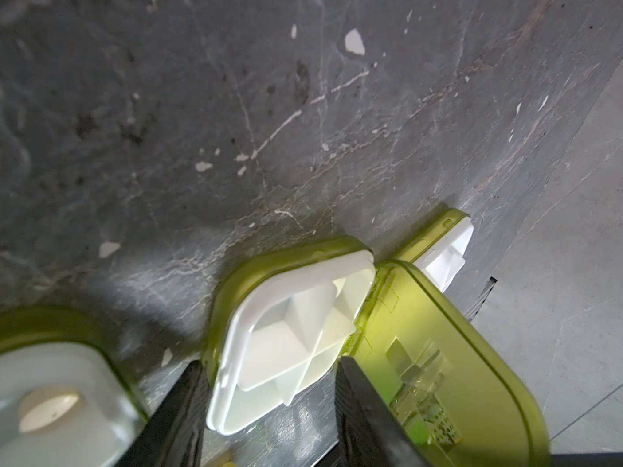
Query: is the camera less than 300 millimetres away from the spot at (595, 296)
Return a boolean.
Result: false
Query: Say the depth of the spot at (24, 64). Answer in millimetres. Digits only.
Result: 36
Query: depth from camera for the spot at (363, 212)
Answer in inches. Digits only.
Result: 5.0
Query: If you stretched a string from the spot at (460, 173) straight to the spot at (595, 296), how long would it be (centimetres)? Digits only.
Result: 42.2
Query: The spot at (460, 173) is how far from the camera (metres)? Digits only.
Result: 0.181
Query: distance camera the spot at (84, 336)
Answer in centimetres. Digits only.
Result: 6.2
